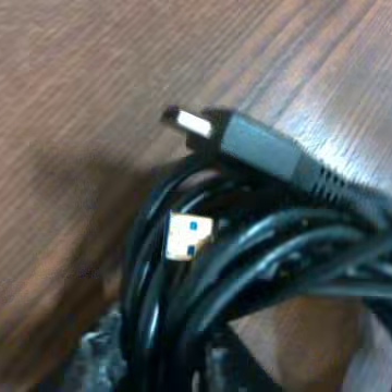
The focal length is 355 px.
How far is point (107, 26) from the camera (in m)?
0.12
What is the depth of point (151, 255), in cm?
9.2
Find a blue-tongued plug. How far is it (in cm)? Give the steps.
Position in the image: (187, 236)
Edges: (185, 260), (192, 215)
Span in the image = √((192 − 185)² + (260 − 215)²) = 46 px
True span ≈ 1.2 cm
Depth = focal length × true span / span in the image = 355 × 1.2 / 46 = 9.3 cm
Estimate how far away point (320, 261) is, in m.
0.09
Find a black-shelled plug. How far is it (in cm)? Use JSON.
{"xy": [256, 144], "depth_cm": 8.5}
